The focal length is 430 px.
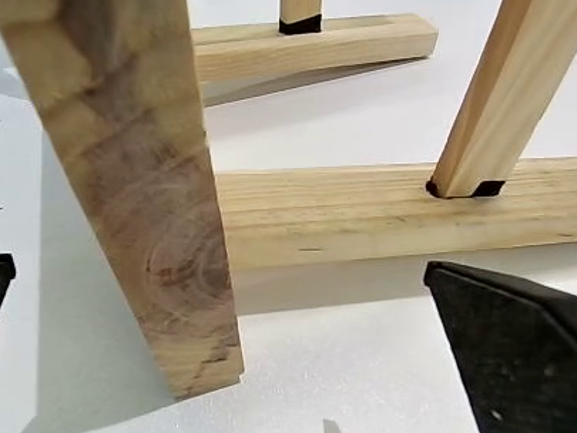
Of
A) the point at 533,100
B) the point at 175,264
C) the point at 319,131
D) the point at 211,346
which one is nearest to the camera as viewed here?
the point at 175,264

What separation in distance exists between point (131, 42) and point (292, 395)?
0.109 metres

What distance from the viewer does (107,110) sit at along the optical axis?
0.065 meters

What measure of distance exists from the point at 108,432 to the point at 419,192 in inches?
5.44

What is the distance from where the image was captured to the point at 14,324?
0.445ft

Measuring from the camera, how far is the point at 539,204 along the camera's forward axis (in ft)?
0.607

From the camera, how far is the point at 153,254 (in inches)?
3.46

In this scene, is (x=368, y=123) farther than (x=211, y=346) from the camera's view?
Yes

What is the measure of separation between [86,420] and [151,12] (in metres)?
0.112

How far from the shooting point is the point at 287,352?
0.464ft

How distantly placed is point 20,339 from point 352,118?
0.673 feet

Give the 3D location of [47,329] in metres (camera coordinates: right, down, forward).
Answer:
(-0.082, 0.038, 0.136)

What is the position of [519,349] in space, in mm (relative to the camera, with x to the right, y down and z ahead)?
(36, 21, 74)

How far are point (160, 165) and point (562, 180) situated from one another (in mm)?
182

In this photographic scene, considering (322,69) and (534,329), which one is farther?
(322,69)

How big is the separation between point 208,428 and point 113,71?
101 millimetres

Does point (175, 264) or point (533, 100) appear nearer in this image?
point (175, 264)

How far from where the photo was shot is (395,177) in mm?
184

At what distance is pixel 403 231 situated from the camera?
16.6cm

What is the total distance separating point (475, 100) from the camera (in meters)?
0.155

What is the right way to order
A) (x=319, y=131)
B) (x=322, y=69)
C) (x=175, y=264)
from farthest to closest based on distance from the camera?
(x=322, y=69), (x=319, y=131), (x=175, y=264)

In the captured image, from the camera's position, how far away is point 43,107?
0.200ft

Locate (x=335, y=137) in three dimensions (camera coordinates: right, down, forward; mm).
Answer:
(25, -43, 246)
